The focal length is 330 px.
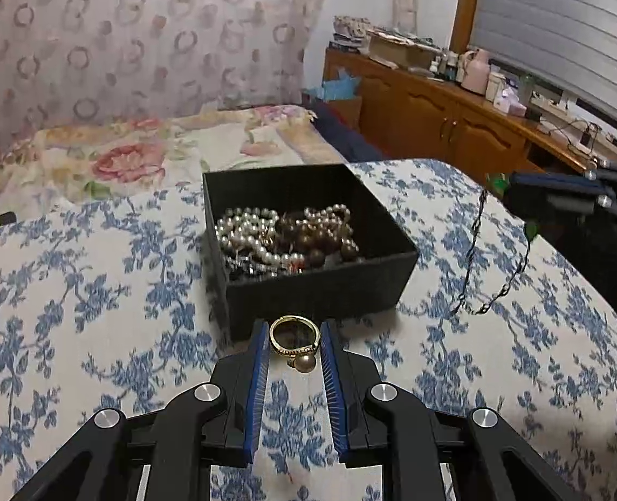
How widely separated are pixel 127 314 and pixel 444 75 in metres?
1.943

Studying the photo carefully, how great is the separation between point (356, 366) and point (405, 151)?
1768 millimetres

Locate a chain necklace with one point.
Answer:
(470, 259)

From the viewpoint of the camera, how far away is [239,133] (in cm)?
116.4

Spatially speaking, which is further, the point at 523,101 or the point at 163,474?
the point at 523,101

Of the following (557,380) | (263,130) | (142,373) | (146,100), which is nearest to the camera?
(142,373)

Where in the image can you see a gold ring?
[294, 342]

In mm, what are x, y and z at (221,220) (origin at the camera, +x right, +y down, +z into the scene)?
(-74, -26, 276)

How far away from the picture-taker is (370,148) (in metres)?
1.178

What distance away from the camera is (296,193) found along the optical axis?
0.296 metres

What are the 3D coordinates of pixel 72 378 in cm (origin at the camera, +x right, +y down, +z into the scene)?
(-15.0, 8.3, 16.1)

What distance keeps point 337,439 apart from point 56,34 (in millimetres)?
2116

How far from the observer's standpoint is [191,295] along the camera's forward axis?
0.231 metres

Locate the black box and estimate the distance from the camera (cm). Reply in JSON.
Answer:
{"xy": [323, 279], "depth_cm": 19.3}

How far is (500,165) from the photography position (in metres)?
1.214

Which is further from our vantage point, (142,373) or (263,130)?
(263,130)

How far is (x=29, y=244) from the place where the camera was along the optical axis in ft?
0.778

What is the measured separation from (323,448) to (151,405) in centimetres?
10.2

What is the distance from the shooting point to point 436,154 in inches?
59.35

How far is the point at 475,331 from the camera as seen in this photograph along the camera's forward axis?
0.239 metres
